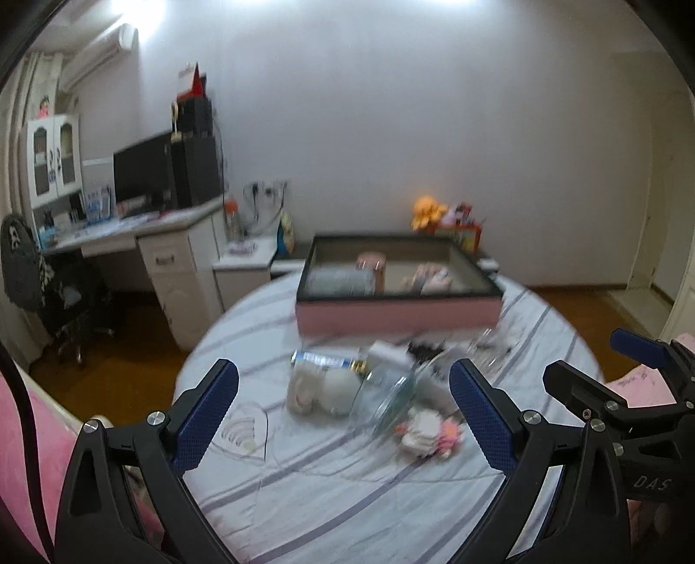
The surface at [487, 449] and the monitor seen at [143, 172] are 1763 mm apart.
The striped cloth seen at [347, 477] and the surface at [192, 201] are 1280 mm apart.
The surface at [469, 124] and the surface at [393, 102] are 458 mm apart.
The pink-white toy seen at [427, 432] and the surface at [484, 458] are 63 mm apart.
The surface at [352, 185] and the surface at [362, 164] are 130 mm apart.
The monitor seen at [143, 172] appears at a camera distance of 1141 mm.
Along the optical axis, the surface at [352, 185] lies beyond the striped cloth seen at [347, 477] by 1209 mm.
Measured from the camera, the pink-white toy seen at [427, 432] is 180 mm away.
